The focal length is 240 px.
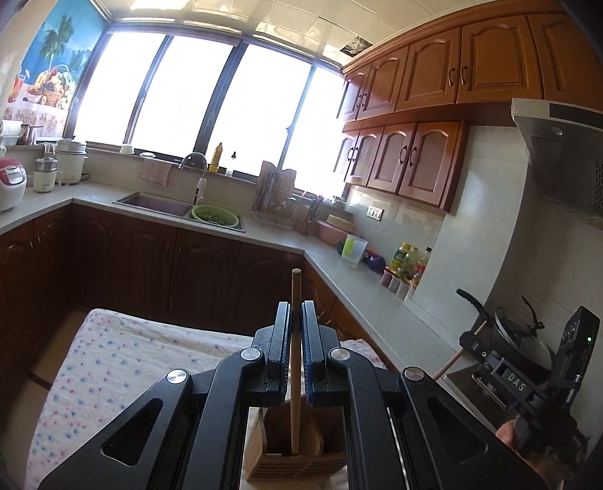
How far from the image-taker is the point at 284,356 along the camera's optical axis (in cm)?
8.1

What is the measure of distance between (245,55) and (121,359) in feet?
7.056

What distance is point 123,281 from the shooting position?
1092mm

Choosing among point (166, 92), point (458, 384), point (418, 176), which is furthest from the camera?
point (166, 92)

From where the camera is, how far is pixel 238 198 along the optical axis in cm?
168.2

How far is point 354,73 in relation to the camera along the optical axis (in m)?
1.540

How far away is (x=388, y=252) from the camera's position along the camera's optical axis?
1494 mm

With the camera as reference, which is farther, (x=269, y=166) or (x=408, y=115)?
(x=269, y=166)

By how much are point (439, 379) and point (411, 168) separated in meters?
0.935

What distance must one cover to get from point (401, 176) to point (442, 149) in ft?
0.891

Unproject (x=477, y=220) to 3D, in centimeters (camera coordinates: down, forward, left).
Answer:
(-9.3, 73.4, -67.3)

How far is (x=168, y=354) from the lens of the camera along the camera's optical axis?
41.0cm

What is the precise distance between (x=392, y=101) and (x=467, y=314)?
1110mm

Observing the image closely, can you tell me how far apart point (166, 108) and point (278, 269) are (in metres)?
1.551

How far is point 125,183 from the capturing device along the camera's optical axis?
1.373 m

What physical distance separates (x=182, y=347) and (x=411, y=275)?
112.8 centimetres

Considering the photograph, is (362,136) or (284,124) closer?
(362,136)

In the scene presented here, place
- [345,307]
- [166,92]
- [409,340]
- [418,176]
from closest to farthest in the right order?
[409,340], [345,307], [418,176], [166,92]

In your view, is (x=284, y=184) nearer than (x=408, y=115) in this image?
No

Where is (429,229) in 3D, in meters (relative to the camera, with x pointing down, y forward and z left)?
(-0.086, 1.218, -0.721)

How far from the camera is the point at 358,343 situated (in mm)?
689

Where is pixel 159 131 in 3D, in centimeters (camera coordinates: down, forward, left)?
(-91.2, 151.4, 112.3)

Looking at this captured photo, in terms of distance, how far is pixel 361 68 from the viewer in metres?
1.447
